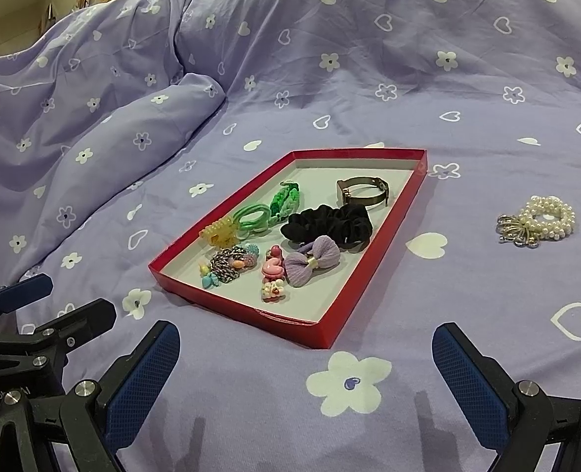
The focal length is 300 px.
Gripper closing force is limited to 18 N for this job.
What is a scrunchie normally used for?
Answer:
It is used to tie back hair.
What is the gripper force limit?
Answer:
The gripper force limit is 18 N.
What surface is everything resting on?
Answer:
Purple fabric with flowers and hearts
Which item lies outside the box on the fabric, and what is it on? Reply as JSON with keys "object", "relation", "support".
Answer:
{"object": "pearl bead jewellery", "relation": "on", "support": "flowered fabric"}
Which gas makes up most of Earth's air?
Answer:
Nitrogen
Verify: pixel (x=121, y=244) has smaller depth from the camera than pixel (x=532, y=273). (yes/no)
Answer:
no
